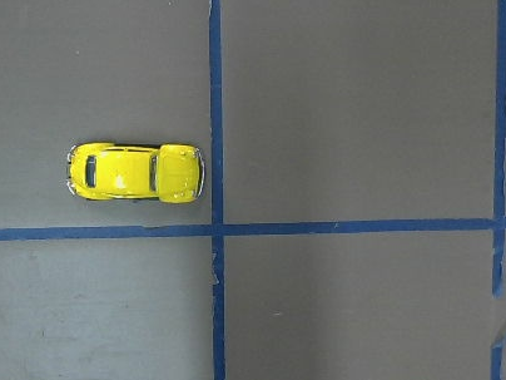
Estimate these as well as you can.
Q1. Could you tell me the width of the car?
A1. 4.5 cm.

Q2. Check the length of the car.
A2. 11.7 cm.

